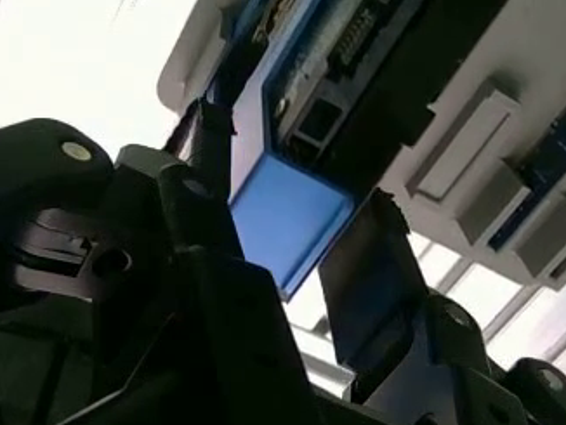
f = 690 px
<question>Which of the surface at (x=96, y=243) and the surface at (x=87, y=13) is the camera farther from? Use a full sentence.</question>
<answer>Comparing the surface at (x=96, y=243) with the surface at (x=87, y=13), the object at greater depth is the surface at (x=87, y=13).</answer>
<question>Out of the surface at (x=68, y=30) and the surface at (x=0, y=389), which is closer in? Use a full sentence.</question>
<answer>Weighing the surface at (x=68, y=30) against the surface at (x=0, y=389) for camera distance, the nearer is the surface at (x=68, y=30).</answer>
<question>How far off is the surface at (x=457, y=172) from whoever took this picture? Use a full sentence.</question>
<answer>The camera sees the surface at (x=457, y=172) at a depth of 0.303 metres.</answer>
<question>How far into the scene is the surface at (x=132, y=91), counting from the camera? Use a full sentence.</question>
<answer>Seen from the camera, the surface at (x=132, y=91) lies at a depth of 0.294 metres.</answer>
